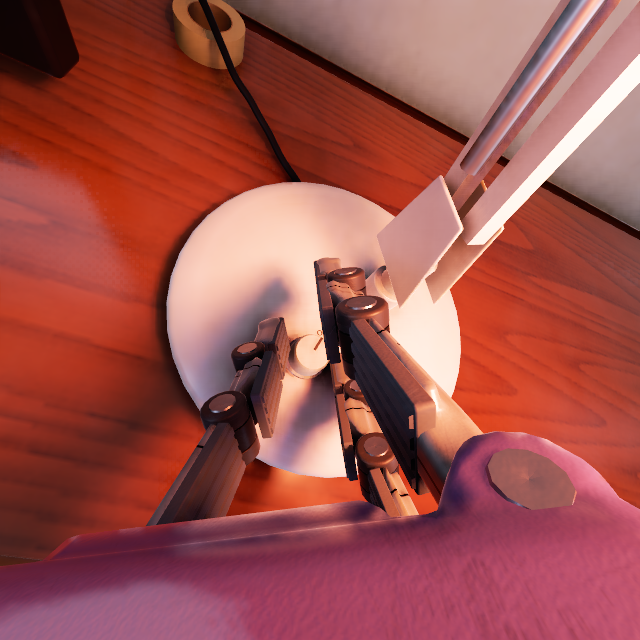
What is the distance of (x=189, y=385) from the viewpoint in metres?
0.162

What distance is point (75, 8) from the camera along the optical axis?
247mm

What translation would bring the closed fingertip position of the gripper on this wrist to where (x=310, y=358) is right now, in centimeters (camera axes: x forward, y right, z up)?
(1.4, 0.2, -0.7)

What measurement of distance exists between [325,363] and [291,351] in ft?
0.064

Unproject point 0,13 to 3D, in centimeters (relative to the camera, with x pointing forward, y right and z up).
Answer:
(15.6, -16.4, 15.8)

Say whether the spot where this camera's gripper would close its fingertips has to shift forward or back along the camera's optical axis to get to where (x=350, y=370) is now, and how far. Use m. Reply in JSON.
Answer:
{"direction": "back", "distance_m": 0.059}

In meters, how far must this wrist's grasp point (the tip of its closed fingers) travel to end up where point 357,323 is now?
0.074

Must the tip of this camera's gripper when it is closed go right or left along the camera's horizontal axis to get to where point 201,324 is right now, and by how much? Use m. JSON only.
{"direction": "left", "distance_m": 0.058}

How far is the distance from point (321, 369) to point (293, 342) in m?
0.023

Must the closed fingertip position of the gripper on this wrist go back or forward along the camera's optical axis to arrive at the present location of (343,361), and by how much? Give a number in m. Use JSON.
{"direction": "back", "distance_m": 0.057}

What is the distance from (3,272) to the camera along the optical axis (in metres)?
0.172

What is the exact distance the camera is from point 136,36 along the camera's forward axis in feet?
0.848

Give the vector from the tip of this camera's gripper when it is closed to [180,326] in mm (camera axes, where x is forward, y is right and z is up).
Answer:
(21, -70, 10)

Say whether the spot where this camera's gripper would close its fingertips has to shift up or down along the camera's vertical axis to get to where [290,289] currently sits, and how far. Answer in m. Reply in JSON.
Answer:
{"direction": "up", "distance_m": 0.032}

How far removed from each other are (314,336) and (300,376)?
0.078 ft

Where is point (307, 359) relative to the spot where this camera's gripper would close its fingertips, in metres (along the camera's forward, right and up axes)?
(0.013, 0.001, -0.007)

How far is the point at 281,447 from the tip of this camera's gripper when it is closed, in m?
0.059

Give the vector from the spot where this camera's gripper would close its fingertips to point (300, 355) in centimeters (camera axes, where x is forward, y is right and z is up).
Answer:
(1.2, -0.3, -0.5)

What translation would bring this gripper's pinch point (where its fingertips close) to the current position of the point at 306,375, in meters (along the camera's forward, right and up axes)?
(0.021, 0.000, -0.017)

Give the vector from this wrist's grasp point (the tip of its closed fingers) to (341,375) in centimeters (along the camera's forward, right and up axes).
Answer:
(0.2, 1.8, -1.4)
